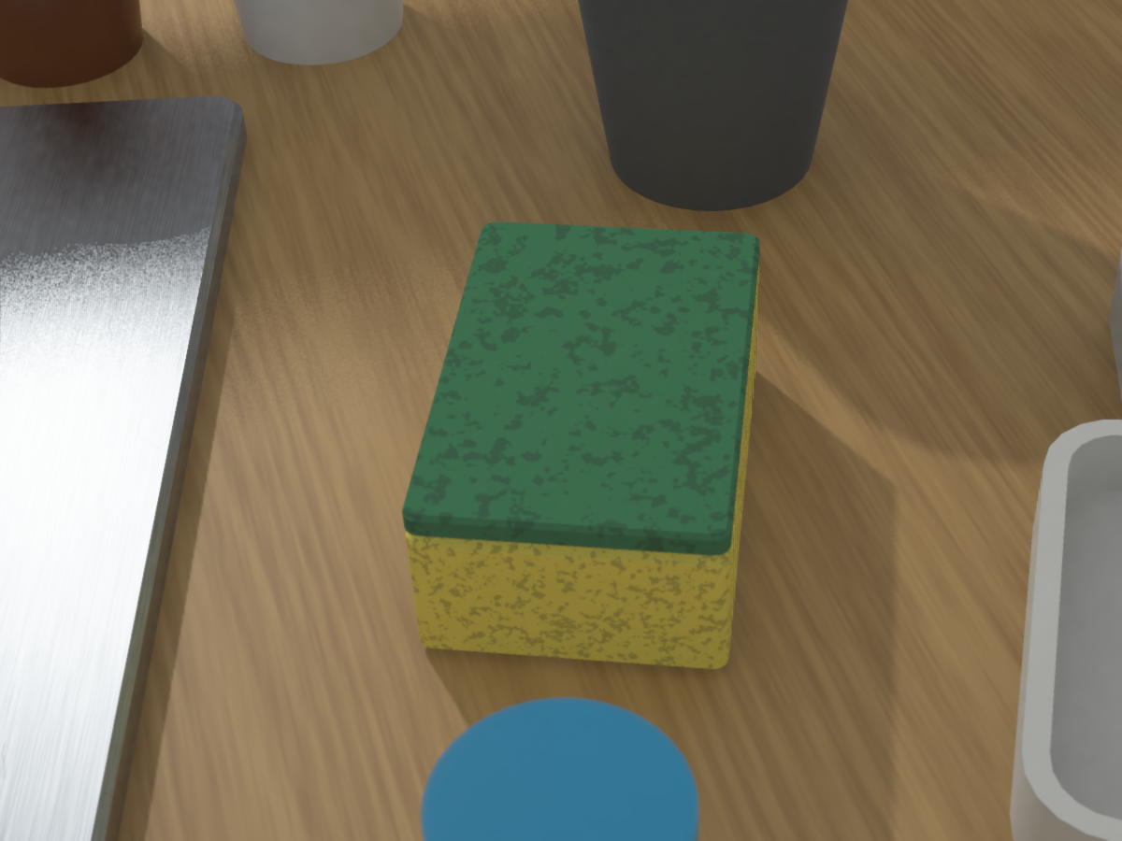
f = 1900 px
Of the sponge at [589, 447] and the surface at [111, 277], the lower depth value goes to the sponge at [589, 447].
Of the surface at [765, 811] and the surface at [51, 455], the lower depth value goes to the surface at [765, 811].
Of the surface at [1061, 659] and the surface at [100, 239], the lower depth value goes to the surface at [1061, 659].
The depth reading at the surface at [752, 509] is 42.7 cm.
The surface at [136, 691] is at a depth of 38.4 cm.
